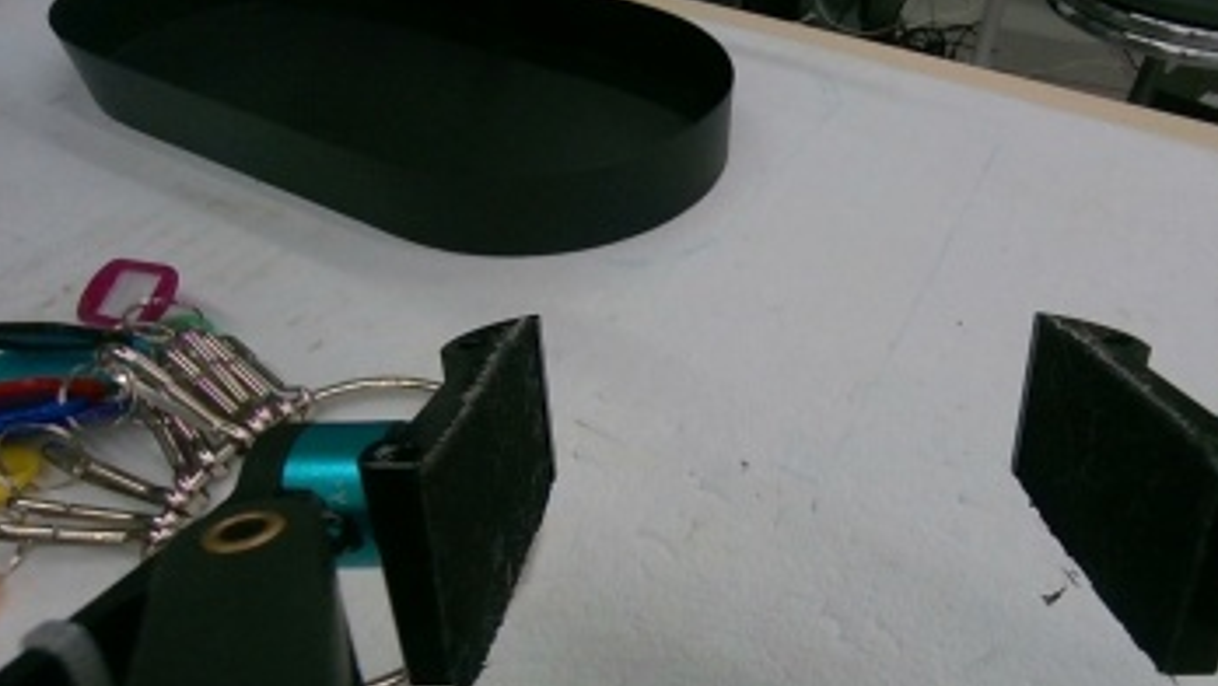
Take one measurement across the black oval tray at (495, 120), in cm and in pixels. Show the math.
Physical span ≈ 23.2 cm
Edges: (127, 122), (726, 122)
Span in the image = 726 - 127 = 599 px
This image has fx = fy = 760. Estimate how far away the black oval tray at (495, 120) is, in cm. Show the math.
Distance from the camera = focal length * physical span / span in the image = 760 * 23.2 / 599 = 29.4 cm
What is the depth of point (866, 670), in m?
0.15
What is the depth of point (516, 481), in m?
0.10
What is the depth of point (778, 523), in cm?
17.9
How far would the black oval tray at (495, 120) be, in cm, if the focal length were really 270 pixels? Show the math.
Distance from the camera = focal length * physical span / span in the image = 270 * 23.2 / 599 = 10.5 cm
